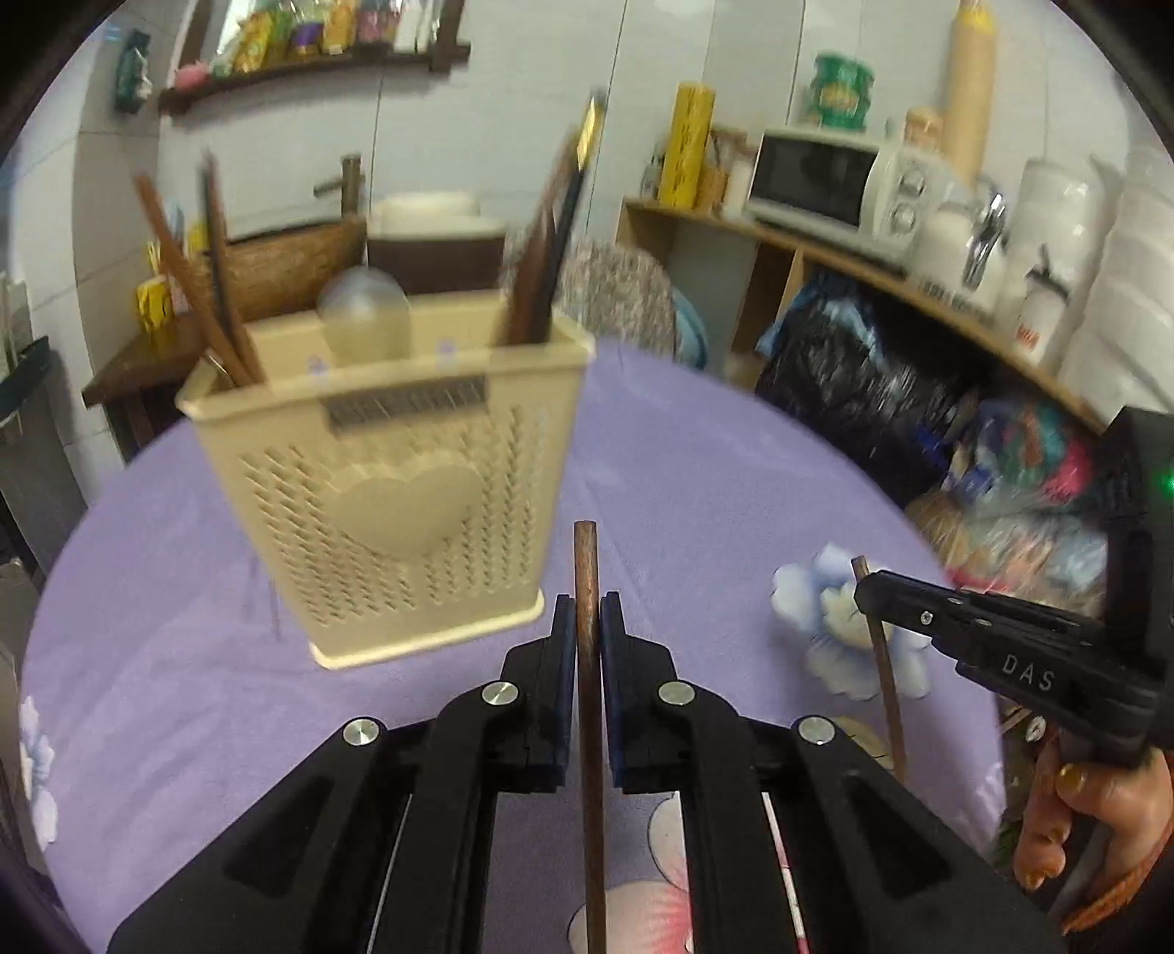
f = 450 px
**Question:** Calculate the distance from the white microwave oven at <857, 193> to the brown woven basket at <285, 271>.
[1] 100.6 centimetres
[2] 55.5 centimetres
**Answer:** 1

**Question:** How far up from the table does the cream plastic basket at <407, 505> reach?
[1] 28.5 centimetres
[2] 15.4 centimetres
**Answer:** 2

